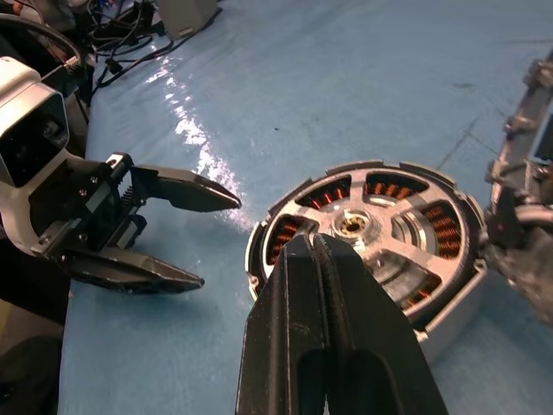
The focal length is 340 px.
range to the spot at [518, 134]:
118 millimetres
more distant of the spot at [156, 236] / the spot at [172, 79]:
the spot at [172, 79]
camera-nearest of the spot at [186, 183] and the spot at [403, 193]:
the spot at [403, 193]
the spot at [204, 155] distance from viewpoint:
329 millimetres
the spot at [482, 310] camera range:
147 millimetres
